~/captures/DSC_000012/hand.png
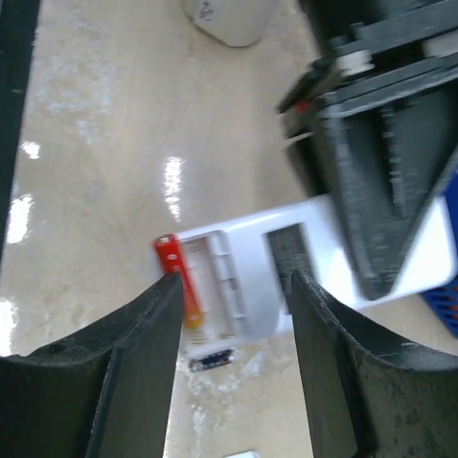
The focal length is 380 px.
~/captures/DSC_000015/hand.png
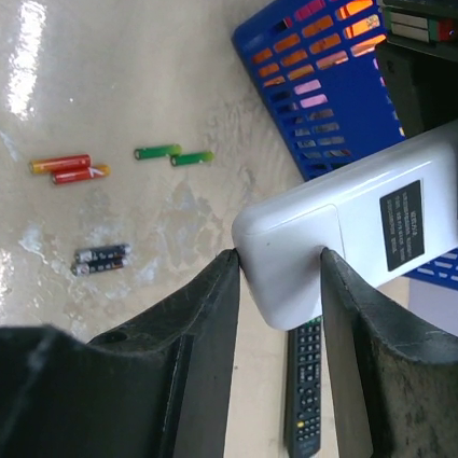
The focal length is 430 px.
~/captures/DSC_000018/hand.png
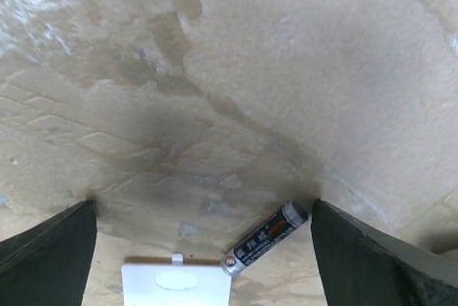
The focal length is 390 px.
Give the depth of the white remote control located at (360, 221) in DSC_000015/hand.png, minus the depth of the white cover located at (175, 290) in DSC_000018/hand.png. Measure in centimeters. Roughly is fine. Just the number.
-3
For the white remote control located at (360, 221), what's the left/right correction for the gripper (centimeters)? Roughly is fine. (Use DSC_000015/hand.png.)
right by 3
